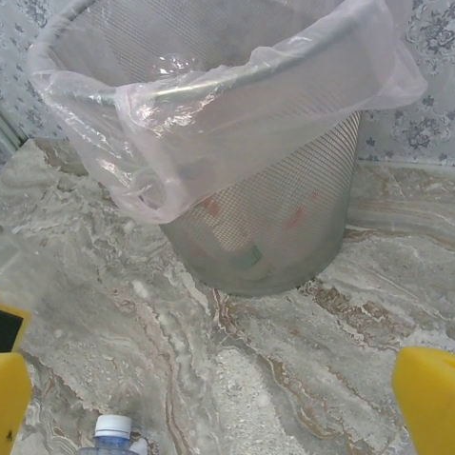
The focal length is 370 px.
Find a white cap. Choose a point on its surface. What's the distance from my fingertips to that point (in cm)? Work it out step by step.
Where the fingertips would meet: pixel (211, 367), depth ≈ 9.3 cm
White cap: pixel (108, 425), depth ≈ 33.1 cm
Forward = object depth - fingertip depth = 33.1 - 9.3 = 23.8 cm
Right of the fingertips ≈ -8.9 cm
Down from the fingertips ≈ 14.3 cm
Straight-line distance = √(forward² + right² + down²) = √(23.8² + (-8.9)² + 14.3²) = 29.2 cm
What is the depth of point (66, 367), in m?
0.426
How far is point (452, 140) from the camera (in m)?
0.452
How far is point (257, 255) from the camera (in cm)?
36.1
